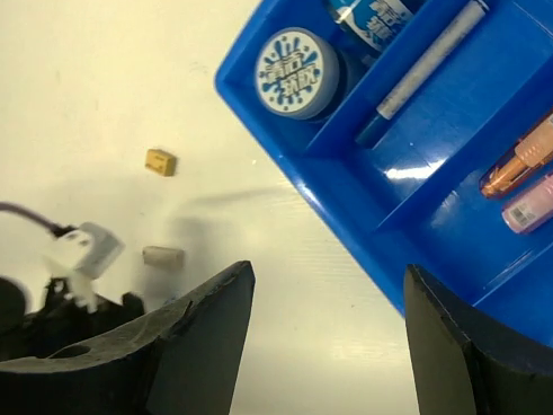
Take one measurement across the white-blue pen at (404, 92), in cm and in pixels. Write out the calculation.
True size ≈ 13.8 cm
Edge pixels: (360, 145), (482, 0)
Size in pixels = √((482 - 360)² + (145 - 0)²) = 189 px
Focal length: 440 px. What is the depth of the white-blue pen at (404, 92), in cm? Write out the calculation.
Distance = focal length · true size / size in pixels = 440 · 13.8 / 189 = 32.1 cm
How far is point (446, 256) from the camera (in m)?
0.352
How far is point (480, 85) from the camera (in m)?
0.330
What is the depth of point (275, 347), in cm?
44.3
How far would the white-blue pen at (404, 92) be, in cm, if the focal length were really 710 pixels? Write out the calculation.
Distance = focal length · true size / size in pixels = 710 · 13.8 / 189 = 51.8 cm
